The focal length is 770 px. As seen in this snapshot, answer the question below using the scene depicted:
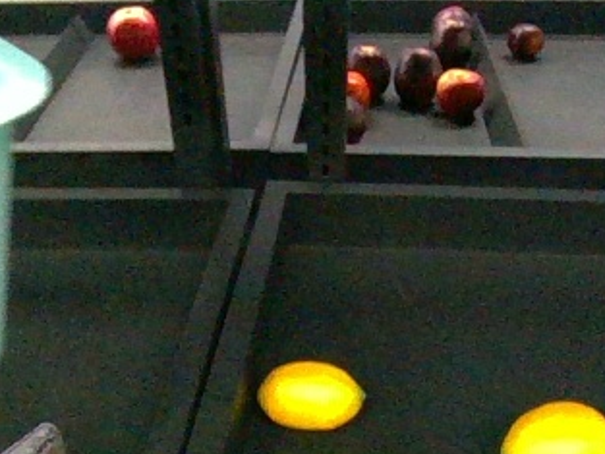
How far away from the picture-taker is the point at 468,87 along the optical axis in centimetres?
119.8

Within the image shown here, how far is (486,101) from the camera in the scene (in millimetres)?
1233

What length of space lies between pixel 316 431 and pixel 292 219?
11.83 inches

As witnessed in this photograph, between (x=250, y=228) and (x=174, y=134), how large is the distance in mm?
145

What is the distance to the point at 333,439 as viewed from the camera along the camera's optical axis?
633 mm

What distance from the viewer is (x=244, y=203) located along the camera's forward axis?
0.87m

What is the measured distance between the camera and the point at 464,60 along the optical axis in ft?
4.51

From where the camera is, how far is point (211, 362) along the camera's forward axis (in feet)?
2.17

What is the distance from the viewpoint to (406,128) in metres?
1.18

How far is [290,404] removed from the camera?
0.62 metres

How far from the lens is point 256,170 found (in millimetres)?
974

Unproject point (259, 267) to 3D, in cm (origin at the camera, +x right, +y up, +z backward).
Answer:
(-4.2, -4.1, -76.1)

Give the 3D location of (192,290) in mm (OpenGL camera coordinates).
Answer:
(-116, -68, -812)

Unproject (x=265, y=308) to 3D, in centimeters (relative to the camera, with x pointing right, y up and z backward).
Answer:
(-3.5, -7.9, -73.6)
